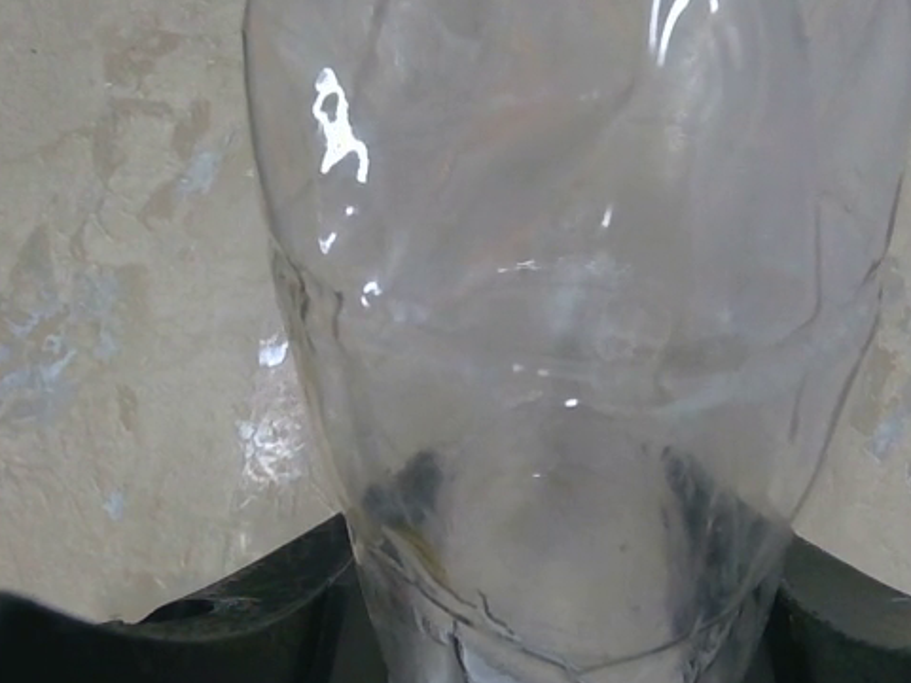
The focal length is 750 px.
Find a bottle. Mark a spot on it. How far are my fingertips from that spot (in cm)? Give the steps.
Where the fingertips would meet: at (555, 472), depth ≈ 14.9 cm
Bottle: at (582, 161), depth ≈ 23.5 cm
Forward = object depth - fingertip depth = 23.5 - 14.9 = 8.6 cm
Right of the fingertips ≈ 0.8 cm
Down from the fingertips ≈ -8.7 cm
Distance = √(forward² + right² + down²) = √(8.6² + 0.8² + (-8.7)²) = 12.3 cm
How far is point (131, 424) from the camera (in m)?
0.234
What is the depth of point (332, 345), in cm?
23.5
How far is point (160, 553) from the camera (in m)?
0.238
